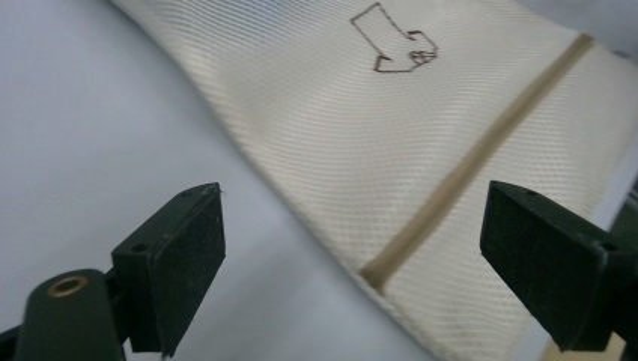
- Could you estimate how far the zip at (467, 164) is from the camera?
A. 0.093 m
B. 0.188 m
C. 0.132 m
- B
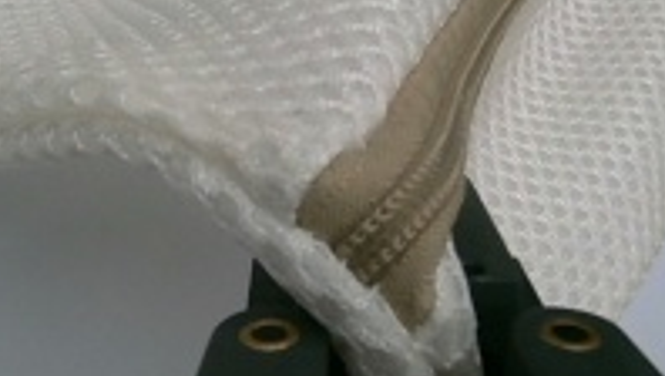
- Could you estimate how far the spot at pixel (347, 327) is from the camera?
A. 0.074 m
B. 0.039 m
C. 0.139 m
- A
